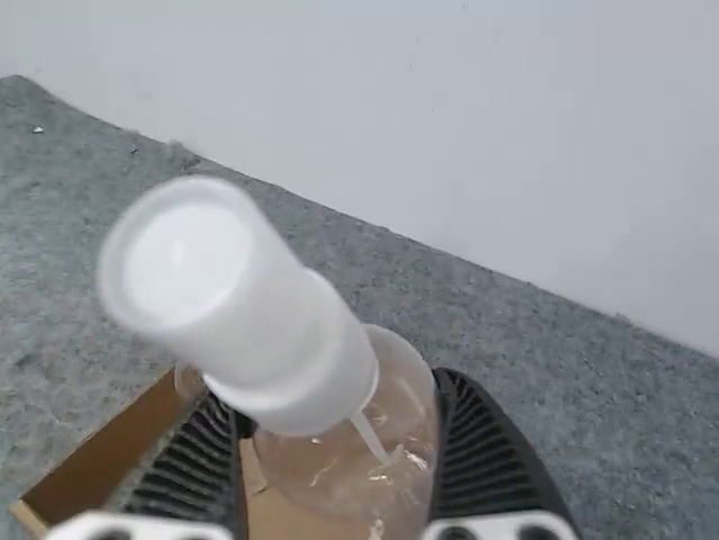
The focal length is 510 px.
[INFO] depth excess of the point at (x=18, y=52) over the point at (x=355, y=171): 11.6 centimetres
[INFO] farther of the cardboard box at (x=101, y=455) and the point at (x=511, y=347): the point at (x=511, y=347)
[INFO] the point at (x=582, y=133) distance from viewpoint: 31.4 centimetres
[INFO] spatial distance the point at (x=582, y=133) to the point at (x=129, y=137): 43.3 centimetres
